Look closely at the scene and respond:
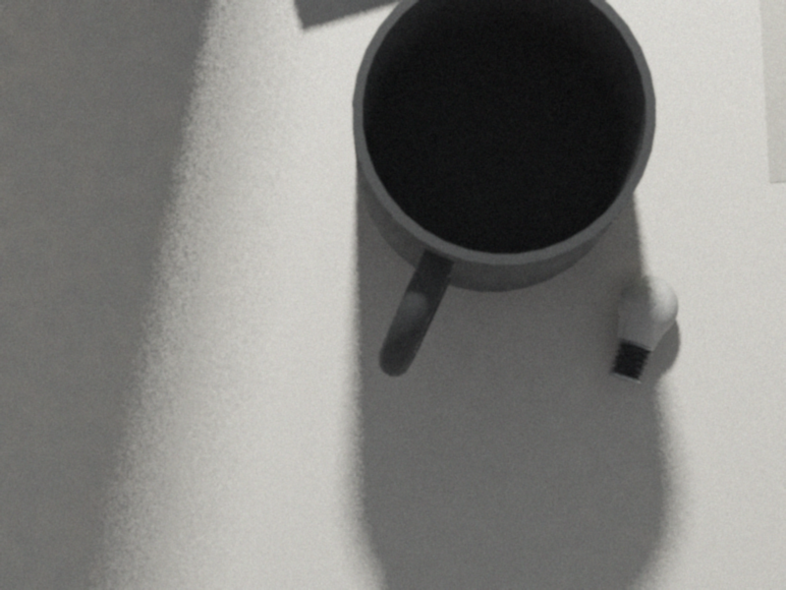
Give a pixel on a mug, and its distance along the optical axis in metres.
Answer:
[496, 144], 0.997 metres

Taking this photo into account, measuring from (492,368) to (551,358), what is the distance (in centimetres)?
1.9

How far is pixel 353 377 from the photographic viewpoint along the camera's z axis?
995 mm

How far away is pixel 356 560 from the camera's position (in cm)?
99.1

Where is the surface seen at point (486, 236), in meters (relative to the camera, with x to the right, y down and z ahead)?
(0.030, -0.019, 0.995)

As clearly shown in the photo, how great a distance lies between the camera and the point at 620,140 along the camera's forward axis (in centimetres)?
99.0

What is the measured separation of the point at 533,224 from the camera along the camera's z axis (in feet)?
3.26

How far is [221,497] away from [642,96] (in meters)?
0.20

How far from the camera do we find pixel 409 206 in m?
0.99

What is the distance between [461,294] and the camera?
1.00 meters

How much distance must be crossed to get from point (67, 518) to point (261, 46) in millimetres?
164

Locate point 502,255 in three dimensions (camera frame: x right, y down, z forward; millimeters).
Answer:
(31, -11, 889)

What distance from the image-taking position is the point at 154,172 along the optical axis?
1000 millimetres

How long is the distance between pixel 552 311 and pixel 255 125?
0.371 ft

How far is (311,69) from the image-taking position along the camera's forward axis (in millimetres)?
1003
